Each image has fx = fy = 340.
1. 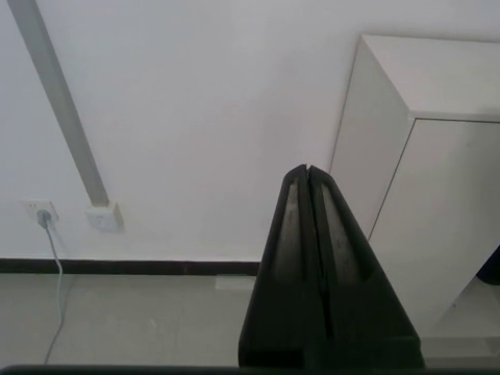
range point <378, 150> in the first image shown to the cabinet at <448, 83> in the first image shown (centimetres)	12.1
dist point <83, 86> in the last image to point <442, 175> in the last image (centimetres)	62.4
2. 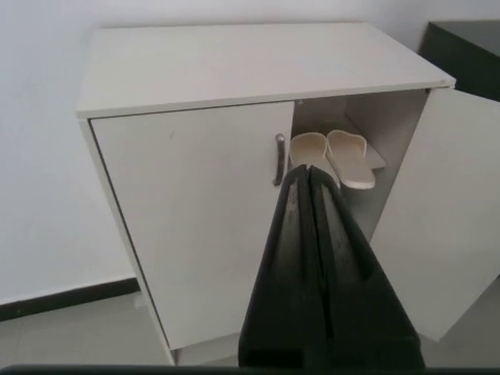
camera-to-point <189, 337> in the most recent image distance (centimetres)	74.8
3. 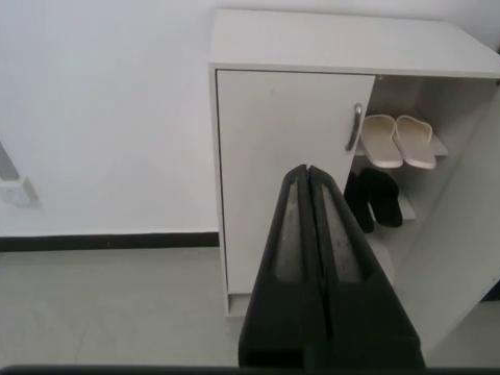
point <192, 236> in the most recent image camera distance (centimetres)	109.6
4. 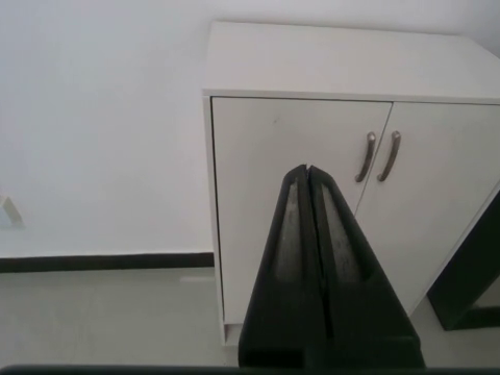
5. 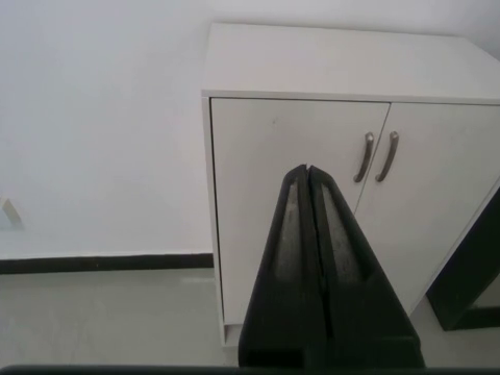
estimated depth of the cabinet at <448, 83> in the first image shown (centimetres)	41.8
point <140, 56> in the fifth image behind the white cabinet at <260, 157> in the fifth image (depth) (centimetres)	18.6
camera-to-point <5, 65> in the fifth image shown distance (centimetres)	66.6
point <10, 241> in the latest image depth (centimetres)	96.5
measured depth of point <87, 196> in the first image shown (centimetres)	83.2
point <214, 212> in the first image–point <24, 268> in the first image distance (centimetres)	60.0
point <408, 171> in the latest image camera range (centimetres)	51.4
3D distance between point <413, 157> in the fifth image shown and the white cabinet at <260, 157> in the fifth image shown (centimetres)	23.5
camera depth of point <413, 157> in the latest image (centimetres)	49.7
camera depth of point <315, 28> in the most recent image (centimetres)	61.9
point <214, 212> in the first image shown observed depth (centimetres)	86.7
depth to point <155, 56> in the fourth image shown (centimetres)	65.5
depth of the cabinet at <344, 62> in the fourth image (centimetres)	49.0
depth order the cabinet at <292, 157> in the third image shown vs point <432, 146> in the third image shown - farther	point <432, 146> in the third image shown
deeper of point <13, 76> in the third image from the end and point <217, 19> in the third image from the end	point <13, 76> in the third image from the end
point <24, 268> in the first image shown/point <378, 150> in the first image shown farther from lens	point <24, 268> in the first image shown
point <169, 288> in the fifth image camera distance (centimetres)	102.2
